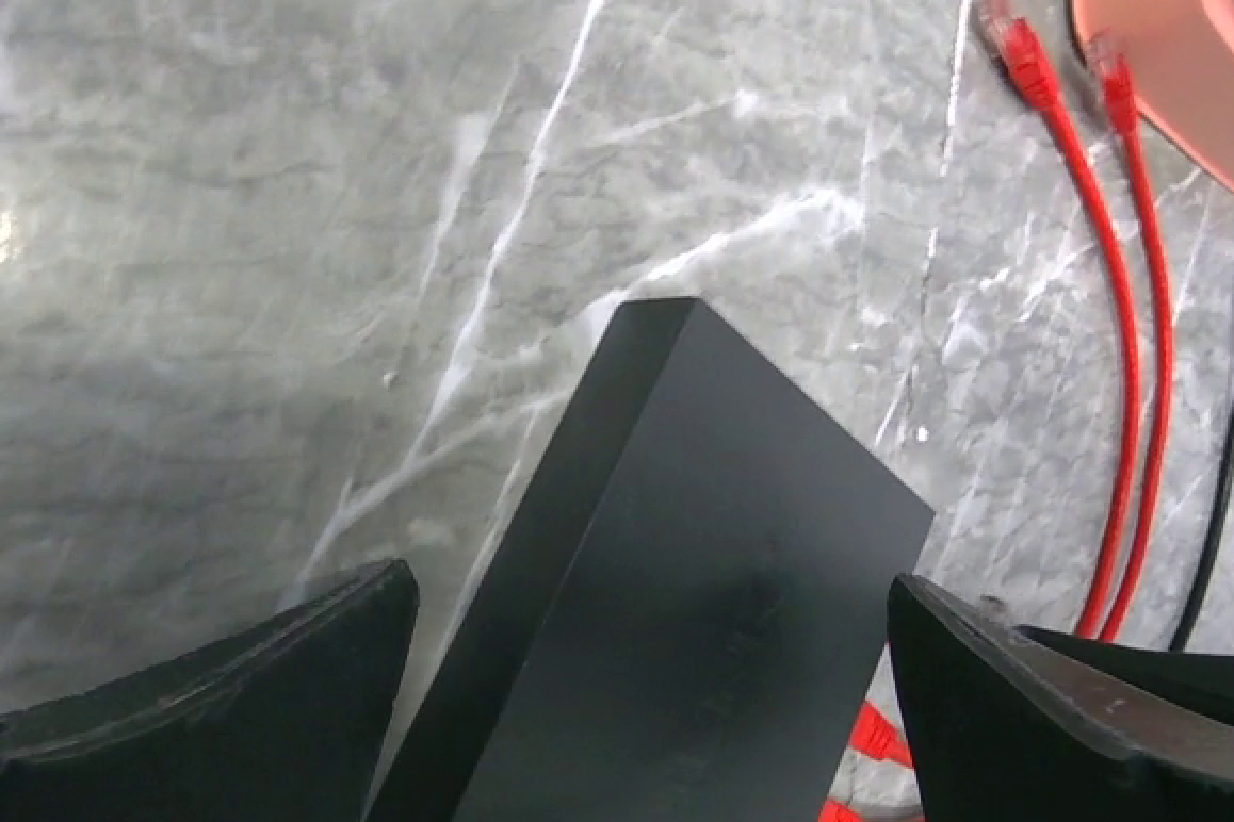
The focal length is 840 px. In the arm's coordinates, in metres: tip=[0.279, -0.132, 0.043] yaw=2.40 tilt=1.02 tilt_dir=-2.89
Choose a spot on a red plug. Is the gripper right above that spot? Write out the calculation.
Red plug: at (879, 740)
Where the gripper would land: (624, 584)
Error right in the image ~ 0.097 m
Error up in the image ~ -0.057 m
Image right, in the arm's axes = (cos(yaw), sin(yaw)) = (cos(2.40), sin(2.40)) = (-0.737, 0.675)
Image up, in the arm's axes = (-sin(yaw), cos(yaw)) = (-0.675, -0.737)
Move = error right * image right + error up * image up = 0.097 * (-0.737, 0.675) + (-0.057) * (-0.675, -0.737) = (-0.033, 0.107) m
Target = tip + move = (0.279, -0.132) + (-0.033, 0.107) = (0.246, -0.025) m
Length of the move = sqrt((-0.033)**2 + 0.107**2) = 0.112 m
Lined up (within 0.02 m)? 0.112 >= 0.02, so no
